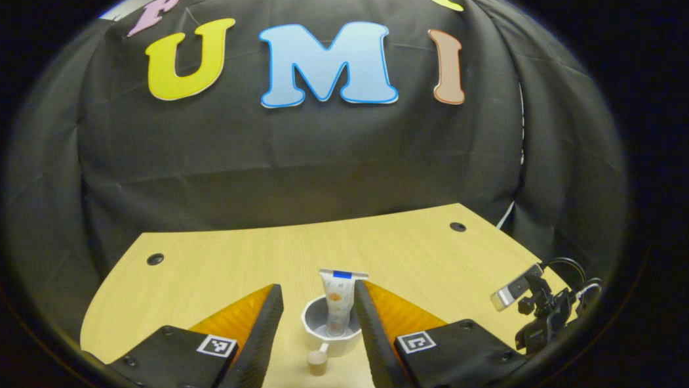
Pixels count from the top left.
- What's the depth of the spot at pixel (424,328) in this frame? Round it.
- Somewhere near 8cm.
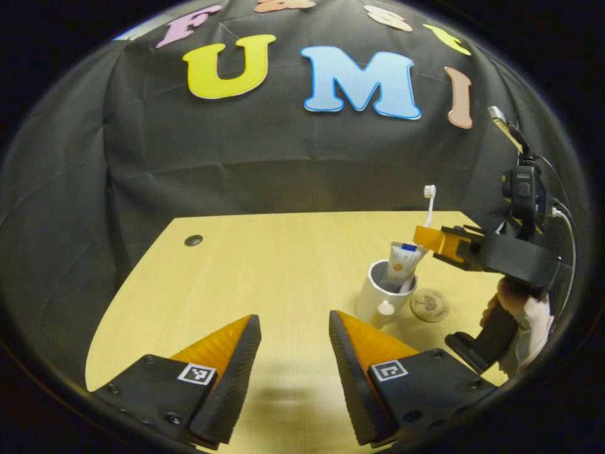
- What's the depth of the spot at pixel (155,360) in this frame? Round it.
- Somewhere near 5cm.
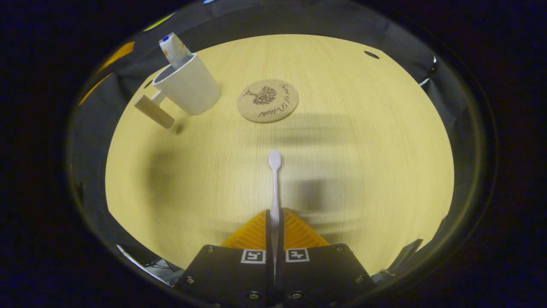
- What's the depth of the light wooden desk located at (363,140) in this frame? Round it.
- Somewhere near 16cm.
